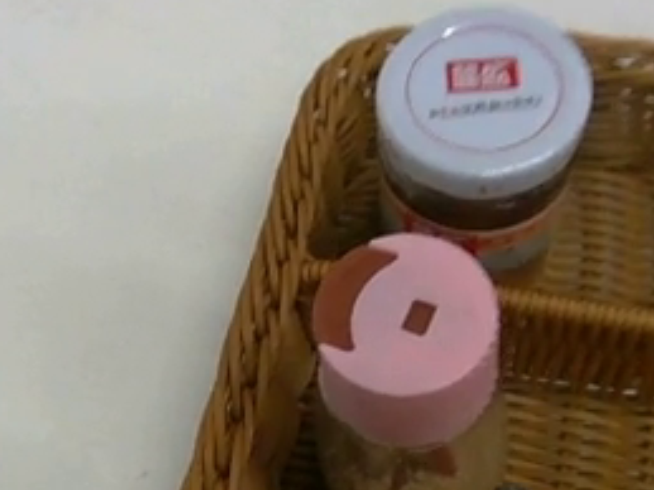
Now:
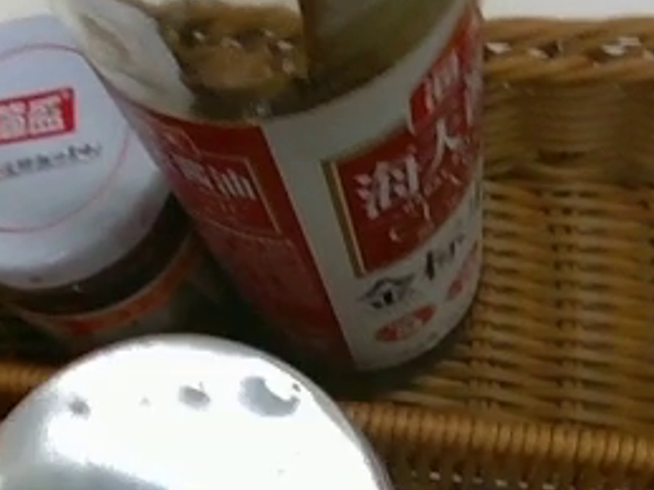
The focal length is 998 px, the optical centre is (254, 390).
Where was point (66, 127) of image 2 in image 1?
[512, 84]
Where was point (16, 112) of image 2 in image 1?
[472, 70]
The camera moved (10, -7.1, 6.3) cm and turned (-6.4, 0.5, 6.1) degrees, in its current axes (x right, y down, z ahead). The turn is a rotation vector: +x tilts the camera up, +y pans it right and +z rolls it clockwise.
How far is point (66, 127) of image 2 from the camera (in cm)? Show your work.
Same point in image 1: (512, 84)
Lens distortion: small
With the camera's turn undone = (512, 84) rotated by (6.4, -0.5, -6.1) degrees = (472, -69)
Parallax in x = 472 - 66 = 406 px
Pixels from centre = 472 - 254 = 218 px
Depth = (focal length × move right - pixels from centre × move ahead) / parallax = (998 × 10 - 218 × 6.3) / 406 = (9980 - 1373.4) / 406 = 8606.6 / 406 = 21.2 cm
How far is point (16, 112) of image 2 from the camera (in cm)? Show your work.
Same point in image 1: (472, 70)
Lens distortion: small
With the camera's turn undone = (472, 70) rotated by (6.4, -0.5, -6.1) degrees = (430, -79)
Parallax in x = 430 - 16 = 414 px
Pixels from centre = 430 - 254 = 176 px
Depth = (focal length × move right - pixels from centre × move ahead) / parallax = (998 × 10 - 176 × 6.3) / 414 = (9980 - 1108.8) / 414 = 8871.2 / 414 = 21.4 cm
